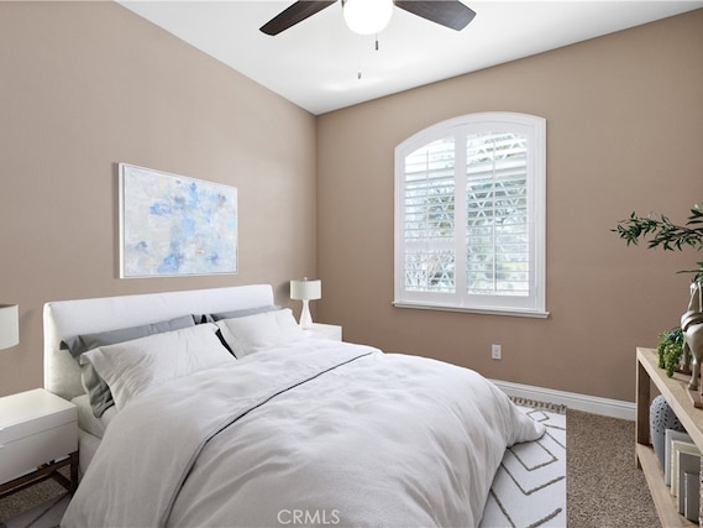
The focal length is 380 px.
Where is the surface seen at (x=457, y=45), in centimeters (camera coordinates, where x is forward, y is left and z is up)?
(306, -85, 176)

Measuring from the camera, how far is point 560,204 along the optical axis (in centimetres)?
316

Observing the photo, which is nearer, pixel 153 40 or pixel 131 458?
pixel 131 458

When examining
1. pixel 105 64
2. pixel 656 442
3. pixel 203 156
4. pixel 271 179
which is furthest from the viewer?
pixel 271 179

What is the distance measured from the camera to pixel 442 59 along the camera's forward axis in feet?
10.7

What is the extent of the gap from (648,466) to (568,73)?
2824 millimetres

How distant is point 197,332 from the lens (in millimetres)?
2365

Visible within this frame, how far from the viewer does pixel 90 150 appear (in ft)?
7.72

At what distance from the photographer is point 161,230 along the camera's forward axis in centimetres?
276

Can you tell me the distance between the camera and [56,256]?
2190 millimetres

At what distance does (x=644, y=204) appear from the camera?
2880 mm

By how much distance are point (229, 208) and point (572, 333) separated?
3.08m

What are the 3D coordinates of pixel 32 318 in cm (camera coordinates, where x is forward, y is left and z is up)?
(210, 184, -31)

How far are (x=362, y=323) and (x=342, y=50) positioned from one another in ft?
8.65

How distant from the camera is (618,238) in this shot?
2.93 m

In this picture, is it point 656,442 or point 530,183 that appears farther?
point 530,183

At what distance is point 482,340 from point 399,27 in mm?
2699

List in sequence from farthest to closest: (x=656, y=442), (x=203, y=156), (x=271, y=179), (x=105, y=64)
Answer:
(x=271, y=179) → (x=203, y=156) → (x=105, y=64) → (x=656, y=442)

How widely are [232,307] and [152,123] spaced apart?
5.04ft

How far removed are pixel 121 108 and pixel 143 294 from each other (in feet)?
4.25

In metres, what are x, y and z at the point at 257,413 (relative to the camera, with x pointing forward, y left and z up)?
(1.58, 0.40, -0.63)

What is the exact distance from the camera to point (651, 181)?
2.86 metres

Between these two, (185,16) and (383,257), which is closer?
(185,16)
